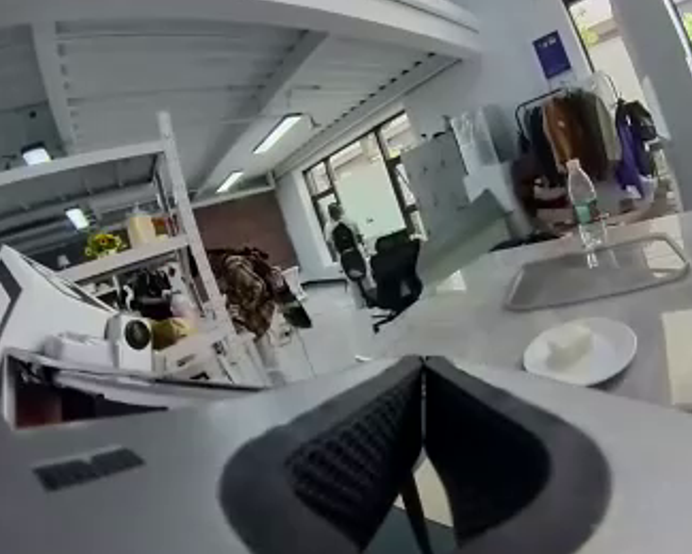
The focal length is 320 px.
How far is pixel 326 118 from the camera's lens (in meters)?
4.723

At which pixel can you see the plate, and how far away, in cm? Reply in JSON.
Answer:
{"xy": [580, 352], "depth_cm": 36.3}

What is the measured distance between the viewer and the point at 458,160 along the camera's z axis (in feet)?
10.698

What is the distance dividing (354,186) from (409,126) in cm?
173.3

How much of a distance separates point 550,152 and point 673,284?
2.725m

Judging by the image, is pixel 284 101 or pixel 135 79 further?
pixel 284 101

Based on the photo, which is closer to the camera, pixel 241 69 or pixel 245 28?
pixel 245 28

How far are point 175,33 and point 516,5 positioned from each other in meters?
3.358

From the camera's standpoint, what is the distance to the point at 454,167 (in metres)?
3.334

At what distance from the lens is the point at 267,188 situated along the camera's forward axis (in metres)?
5.868

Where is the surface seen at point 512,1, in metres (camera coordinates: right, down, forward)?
(1.702, -2.966, 2.312)

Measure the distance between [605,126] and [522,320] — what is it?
9.155 feet

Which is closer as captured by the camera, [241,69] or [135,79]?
[135,79]

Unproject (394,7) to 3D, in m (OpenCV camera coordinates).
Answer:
(0.308, -2.232, 2.059)

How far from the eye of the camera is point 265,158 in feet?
17.307

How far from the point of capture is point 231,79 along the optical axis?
107.80 inches

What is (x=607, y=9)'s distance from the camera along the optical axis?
1.841 m

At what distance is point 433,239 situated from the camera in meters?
3.954
